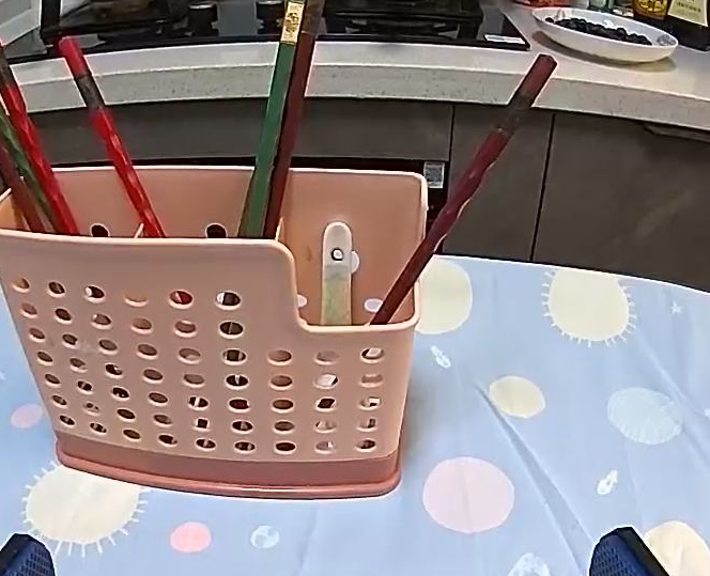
Question: Who's closer to the camera, point <334, 525> or point <471, 128>?
Answer: point <334, 525>

Question: Who's closer to the camera, point <60, 529> or point <701, 58>?
Answer: point <60, 529>

Question: Who's closer to the camera, point <376, 68> or point <685, 34>?
Answer: point <376, 68>

Question: Checking: how far is point <659, 250> from my camera right now?
Answer: 0.835 meters

